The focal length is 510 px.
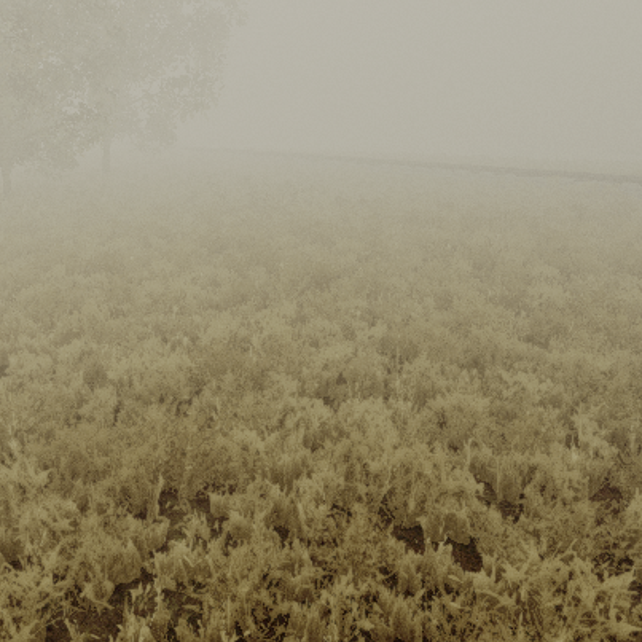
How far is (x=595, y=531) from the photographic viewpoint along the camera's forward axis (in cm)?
419

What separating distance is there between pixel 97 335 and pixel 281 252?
14.7 ft

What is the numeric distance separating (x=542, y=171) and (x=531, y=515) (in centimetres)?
2530

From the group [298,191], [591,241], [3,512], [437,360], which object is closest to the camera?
[3,512]

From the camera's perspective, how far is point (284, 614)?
337 centimetres

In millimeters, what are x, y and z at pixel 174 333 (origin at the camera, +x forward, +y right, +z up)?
(7292, -2167, -171)

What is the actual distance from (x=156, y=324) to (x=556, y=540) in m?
5.55

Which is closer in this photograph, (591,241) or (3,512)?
(3,512)

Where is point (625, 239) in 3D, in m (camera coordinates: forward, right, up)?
(13.64, 7.33, 2.11)

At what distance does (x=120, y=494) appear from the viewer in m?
4.15

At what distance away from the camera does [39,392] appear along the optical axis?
545 centimetres

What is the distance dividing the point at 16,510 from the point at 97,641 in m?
1.05

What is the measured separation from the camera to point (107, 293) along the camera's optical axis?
8137mm

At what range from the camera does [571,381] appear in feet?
21.6

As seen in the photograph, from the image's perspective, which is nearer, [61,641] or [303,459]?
[61,641]

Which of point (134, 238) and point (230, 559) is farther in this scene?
point (134, 238)

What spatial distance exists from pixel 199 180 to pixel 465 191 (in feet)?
37.5

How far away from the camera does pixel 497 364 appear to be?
6.84 meters

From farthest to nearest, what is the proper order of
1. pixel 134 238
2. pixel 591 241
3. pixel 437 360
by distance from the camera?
pixel 591 241
pixel 134 238
pixel 437 360

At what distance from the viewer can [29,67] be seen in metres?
12.9

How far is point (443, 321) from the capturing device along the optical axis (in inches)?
320

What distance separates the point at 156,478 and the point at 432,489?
2.32 meters

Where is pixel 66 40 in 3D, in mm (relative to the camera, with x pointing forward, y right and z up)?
(14368, -8169, 8990)
